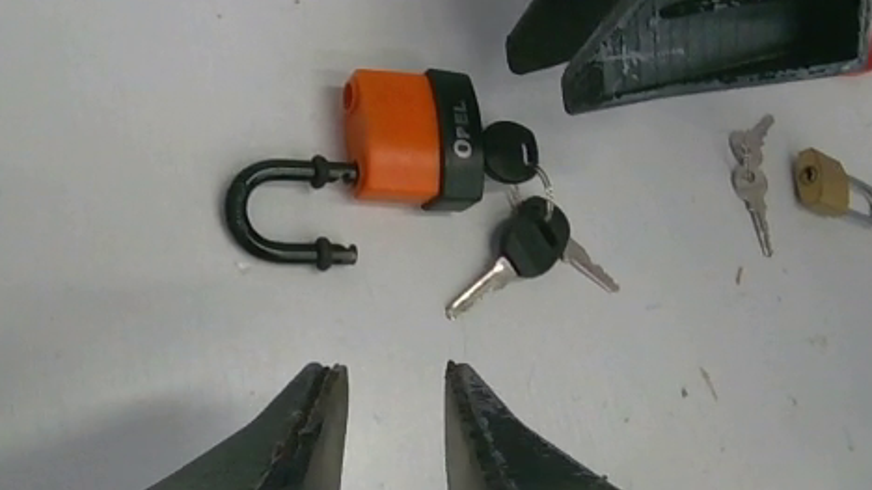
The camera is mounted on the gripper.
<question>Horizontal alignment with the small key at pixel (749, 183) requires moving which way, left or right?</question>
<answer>right</answer>
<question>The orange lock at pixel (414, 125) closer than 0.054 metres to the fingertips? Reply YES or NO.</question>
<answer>NO</answer>
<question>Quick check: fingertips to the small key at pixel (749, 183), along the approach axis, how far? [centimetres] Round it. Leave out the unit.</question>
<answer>18</answer>
